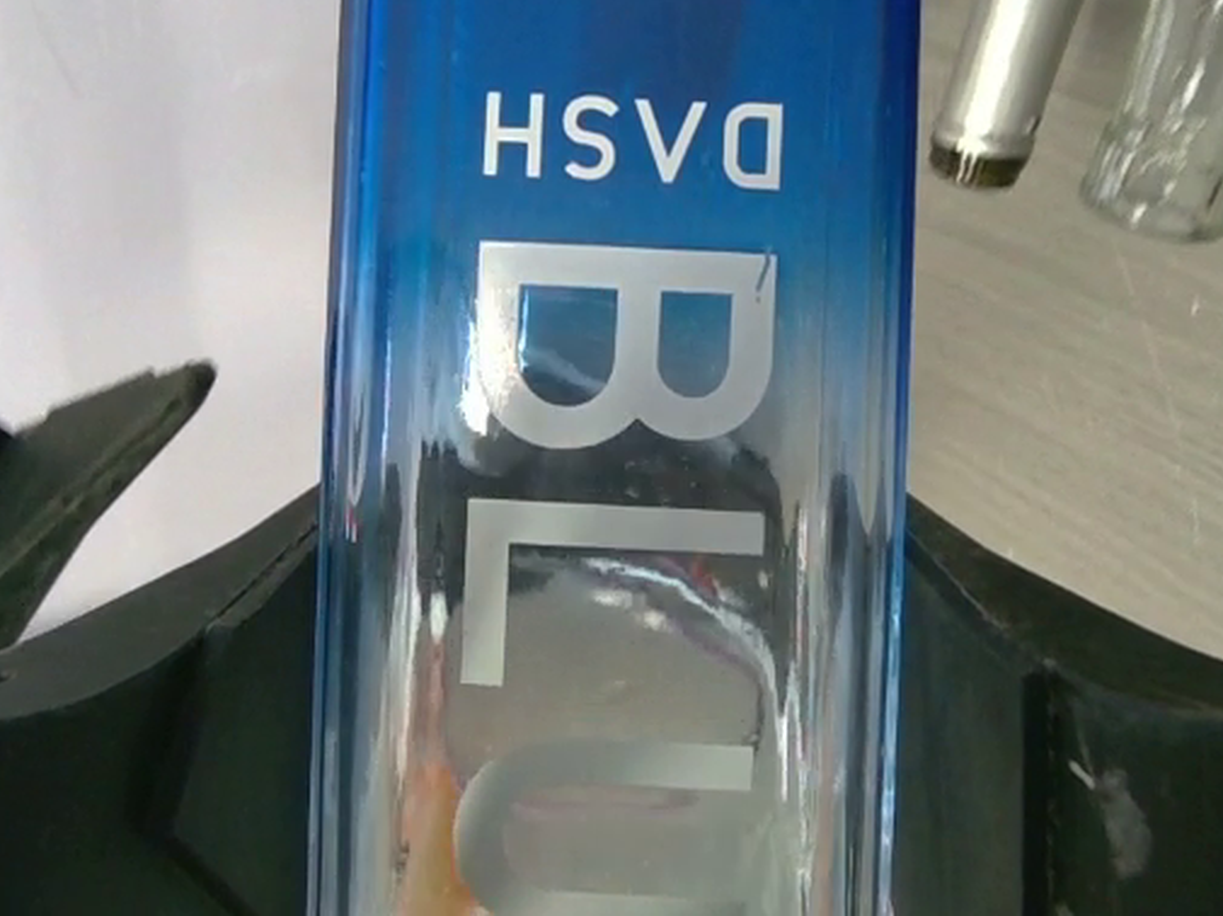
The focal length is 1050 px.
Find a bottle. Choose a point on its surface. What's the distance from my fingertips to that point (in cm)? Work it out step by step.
Where the fingertips would meet: at (610, 475), depth ≈ 14.9 cm
Bottle: at (618, 369), depth ≈ 10.2 cm
Ahead = object depth − fingertip depth = 10.2 − 14.9 = -4.7 cm
Right of the fingertips ≈ 0.2 cm
Down from the fingertips ≈ -1.6 cm
Straight-line distance = √(ahead² + right² + down²) = √((-4.7)² + 0.2² + (-1.6)²) = 5.0 cm
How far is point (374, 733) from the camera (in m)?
0.105
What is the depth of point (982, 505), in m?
0.436
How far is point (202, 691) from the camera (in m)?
0.079
